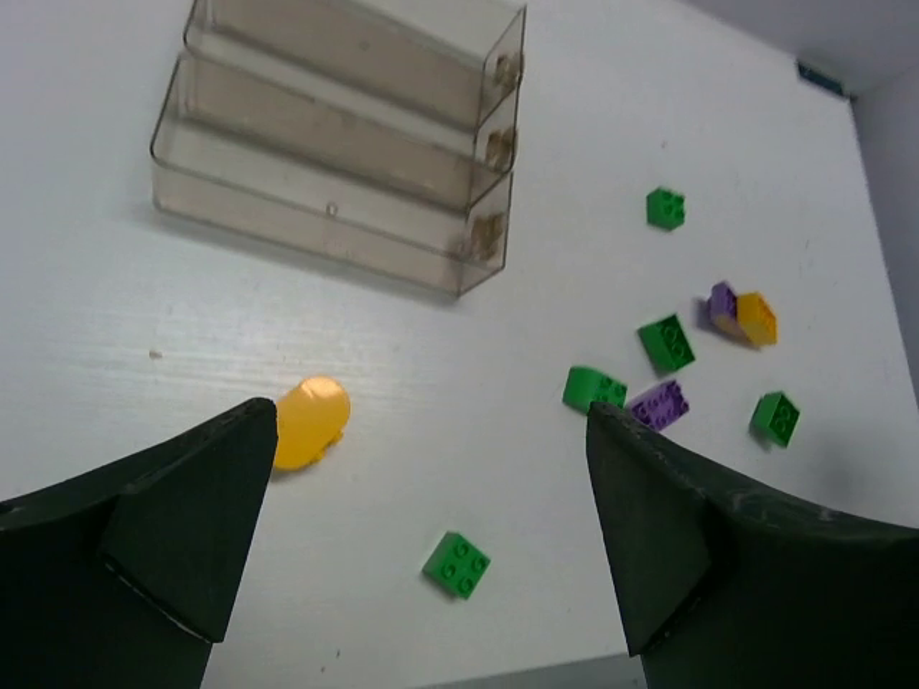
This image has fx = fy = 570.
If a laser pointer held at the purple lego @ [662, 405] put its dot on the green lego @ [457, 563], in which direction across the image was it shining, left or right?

Left.

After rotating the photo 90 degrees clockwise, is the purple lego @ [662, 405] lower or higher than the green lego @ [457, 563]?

Lower.

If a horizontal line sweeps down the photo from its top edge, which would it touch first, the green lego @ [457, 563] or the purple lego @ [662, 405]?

The purple lego.

